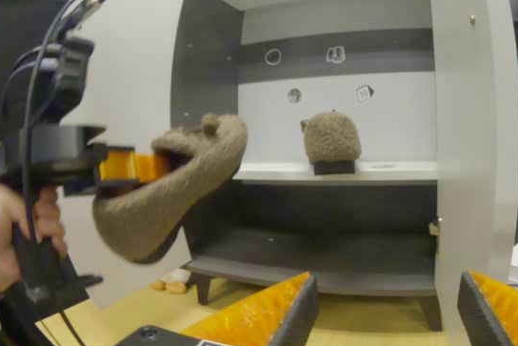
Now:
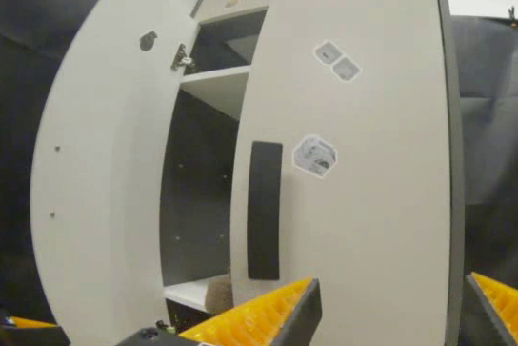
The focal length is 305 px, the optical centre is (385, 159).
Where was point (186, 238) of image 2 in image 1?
[192, 114]
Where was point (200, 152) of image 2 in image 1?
[208, 38]
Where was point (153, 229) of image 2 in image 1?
[167, 104]
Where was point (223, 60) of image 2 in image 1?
out of view
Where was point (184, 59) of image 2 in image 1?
out of view
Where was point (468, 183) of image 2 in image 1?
hidden
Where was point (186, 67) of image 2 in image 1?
out of view
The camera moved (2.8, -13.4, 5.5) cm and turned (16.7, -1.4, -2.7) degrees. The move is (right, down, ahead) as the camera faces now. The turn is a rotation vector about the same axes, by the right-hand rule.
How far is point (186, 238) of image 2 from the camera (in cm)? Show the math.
Match in image 1: (192, 114)
Lens distortion: too large to triangulate
Depth ≈ 50.3 cm
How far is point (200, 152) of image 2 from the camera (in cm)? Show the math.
Match in image 1: (208, 38)
Lens distortion: too large to triangulate
Depth ≈ 56.4 cm
